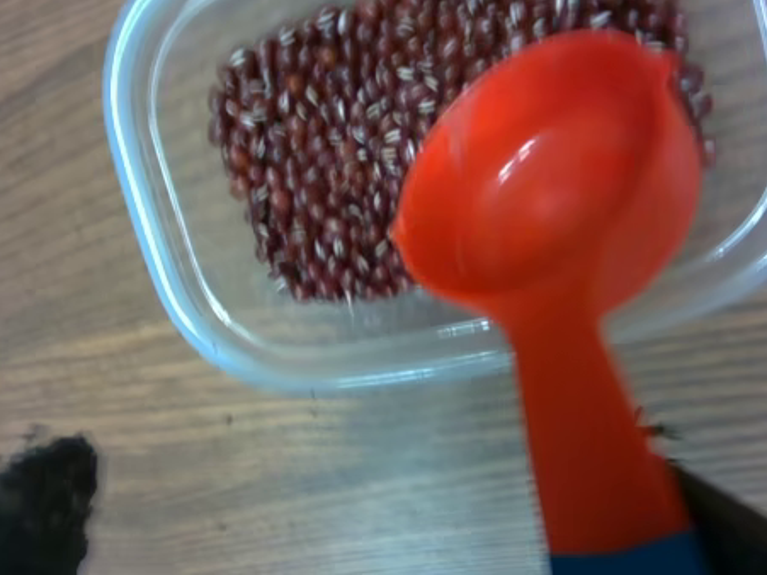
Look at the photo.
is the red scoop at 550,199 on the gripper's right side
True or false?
True.
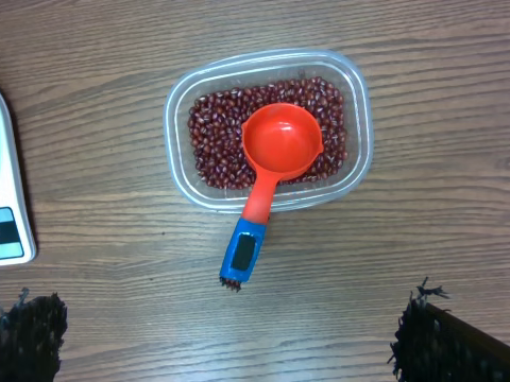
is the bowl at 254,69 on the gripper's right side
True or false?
True.
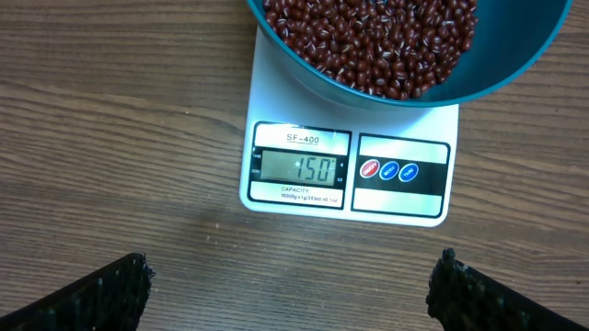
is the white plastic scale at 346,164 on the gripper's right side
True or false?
True.
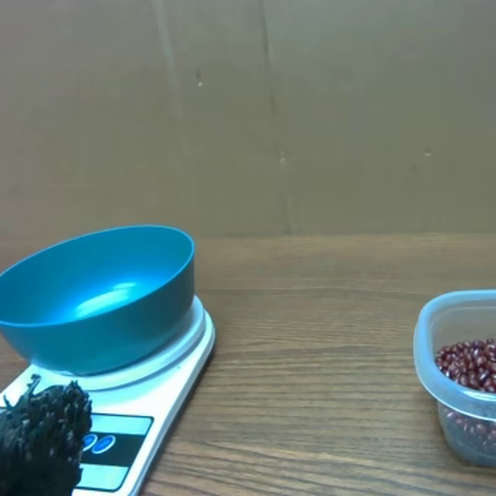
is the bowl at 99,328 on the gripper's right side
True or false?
False.
